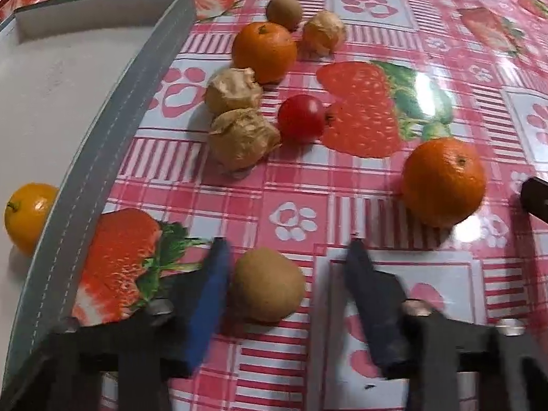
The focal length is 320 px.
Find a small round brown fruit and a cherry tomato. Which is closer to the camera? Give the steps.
Small round brown fruit: pixel (269, 284), depth ≈ 9.9 cm
Cherry tomato: pixel (300, 114), depth ≈ 14.6 cm
Comparison: 9.9 < 14.6
Closer to the camera: small round brown fruit
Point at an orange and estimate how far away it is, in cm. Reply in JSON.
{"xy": [442, 177], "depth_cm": 11.4}
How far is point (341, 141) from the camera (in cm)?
16.0
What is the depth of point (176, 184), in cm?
14.6
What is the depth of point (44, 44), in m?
0.218
